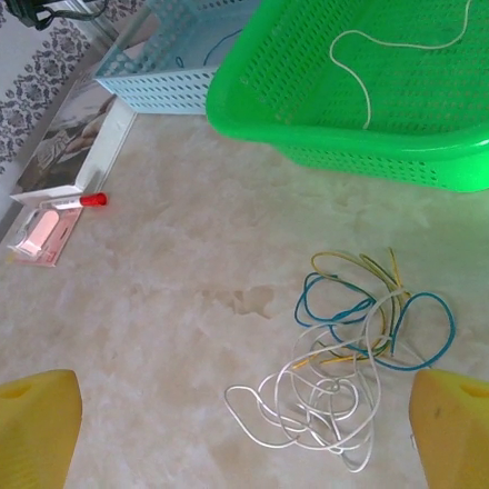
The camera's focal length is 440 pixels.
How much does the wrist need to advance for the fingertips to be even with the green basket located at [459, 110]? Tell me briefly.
Around 0.274 meters forward.

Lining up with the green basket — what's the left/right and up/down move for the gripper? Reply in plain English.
Needs 0.168 meters to the right and 0.007 meters up to point at the green basket.

